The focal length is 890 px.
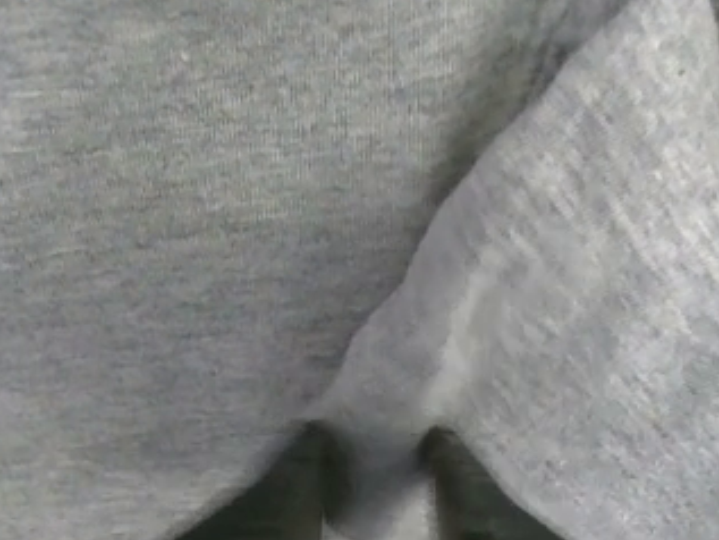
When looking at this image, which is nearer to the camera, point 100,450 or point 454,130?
point 454,130

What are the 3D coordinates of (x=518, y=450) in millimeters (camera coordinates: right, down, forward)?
(27, 31, 148)

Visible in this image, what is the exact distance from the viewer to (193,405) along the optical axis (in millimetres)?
159

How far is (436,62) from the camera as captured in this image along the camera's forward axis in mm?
129

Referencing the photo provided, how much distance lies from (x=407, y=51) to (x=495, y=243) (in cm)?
3.1

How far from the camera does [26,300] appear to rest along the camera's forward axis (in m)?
0.151

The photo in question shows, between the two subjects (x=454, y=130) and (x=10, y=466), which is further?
(x=10, y=466)

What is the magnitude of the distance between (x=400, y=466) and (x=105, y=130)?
2.84 inches

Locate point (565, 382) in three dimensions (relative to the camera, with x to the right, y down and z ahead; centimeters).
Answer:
(3.4, 1.8, 14.2)

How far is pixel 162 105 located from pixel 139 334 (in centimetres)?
4.1

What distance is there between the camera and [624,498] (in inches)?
5.88

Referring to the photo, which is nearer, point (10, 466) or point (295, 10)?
point (295, 10)

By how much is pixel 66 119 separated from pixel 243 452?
0.066 meters

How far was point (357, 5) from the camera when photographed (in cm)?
12.6

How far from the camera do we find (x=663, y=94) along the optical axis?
0.124 m

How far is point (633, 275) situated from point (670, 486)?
1.60 inches

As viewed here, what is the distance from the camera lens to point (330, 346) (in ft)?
0.495

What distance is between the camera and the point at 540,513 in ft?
0.497

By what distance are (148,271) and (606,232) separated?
73mm

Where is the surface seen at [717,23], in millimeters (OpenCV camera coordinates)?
(52, -35, 127)

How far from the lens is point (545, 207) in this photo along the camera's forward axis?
130 millimetres
